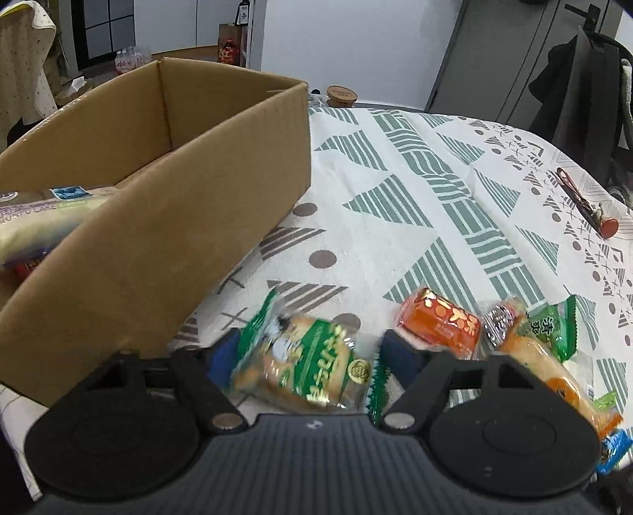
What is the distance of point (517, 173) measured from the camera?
0.317m

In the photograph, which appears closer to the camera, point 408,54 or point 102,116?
point 102,116

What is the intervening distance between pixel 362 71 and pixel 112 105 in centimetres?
127.6

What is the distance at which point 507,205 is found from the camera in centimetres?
26.9

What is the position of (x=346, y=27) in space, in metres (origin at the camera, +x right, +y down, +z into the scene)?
(0.135, -0.980, 0.927)

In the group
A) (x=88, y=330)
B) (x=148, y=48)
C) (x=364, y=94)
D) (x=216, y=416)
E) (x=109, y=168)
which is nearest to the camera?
(x=216, y=416)

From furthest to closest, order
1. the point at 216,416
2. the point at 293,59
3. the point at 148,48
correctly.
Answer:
1. the point at 148,48
2. the point at 293,59
3. the point at 216,416

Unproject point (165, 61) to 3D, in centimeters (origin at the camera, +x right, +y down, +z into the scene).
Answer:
(-11.9, -16.2, 17.2)

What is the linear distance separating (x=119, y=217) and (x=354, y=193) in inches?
7.59

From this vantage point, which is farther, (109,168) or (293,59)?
(293,59)

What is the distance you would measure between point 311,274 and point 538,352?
147 millimetres

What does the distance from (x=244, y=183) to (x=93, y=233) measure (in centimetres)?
7.3

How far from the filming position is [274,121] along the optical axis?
0.129 metres

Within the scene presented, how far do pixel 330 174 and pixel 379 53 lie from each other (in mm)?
1223

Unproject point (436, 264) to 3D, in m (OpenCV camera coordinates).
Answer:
(0.091, 0.000, 0.206)

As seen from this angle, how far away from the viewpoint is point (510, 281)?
0.205 metres

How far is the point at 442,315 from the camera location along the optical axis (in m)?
0.158

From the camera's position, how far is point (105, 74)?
1.485 meters

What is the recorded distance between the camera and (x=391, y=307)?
17.7cm

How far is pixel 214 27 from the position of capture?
5.113ft

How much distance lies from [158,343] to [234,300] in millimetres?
56

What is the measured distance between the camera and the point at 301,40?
94.1 cm
